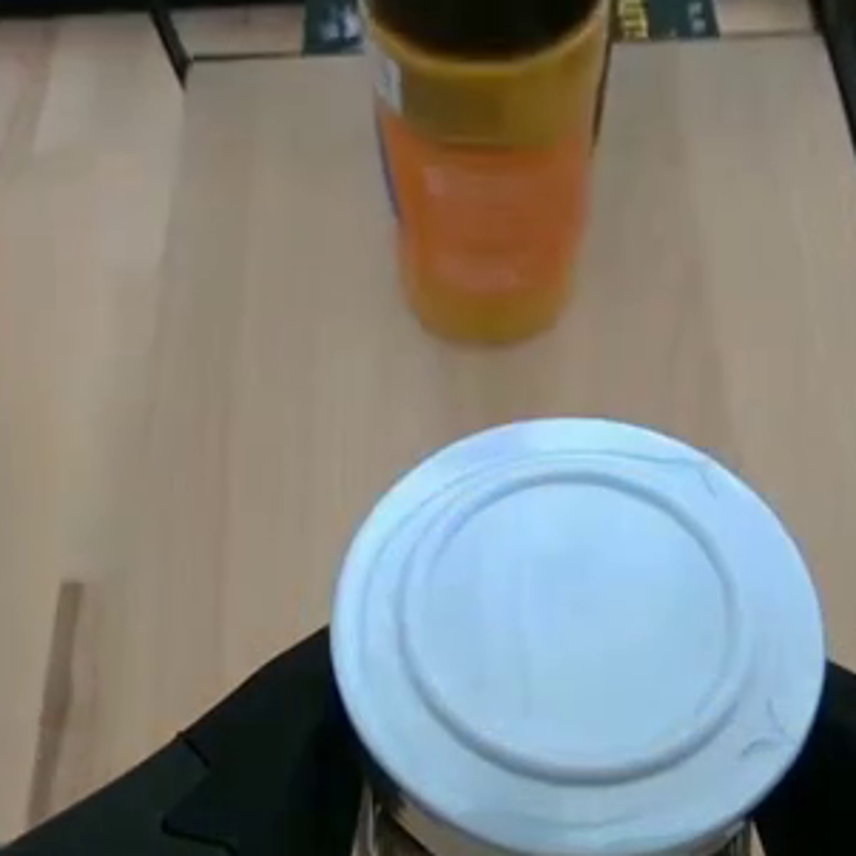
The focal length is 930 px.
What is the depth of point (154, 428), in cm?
23.5
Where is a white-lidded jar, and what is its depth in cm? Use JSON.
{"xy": [584, 649], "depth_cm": 8.1}
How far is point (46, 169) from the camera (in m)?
0.463
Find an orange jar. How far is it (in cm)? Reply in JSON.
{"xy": [487, 58], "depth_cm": 16.4}
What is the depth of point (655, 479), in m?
0.090
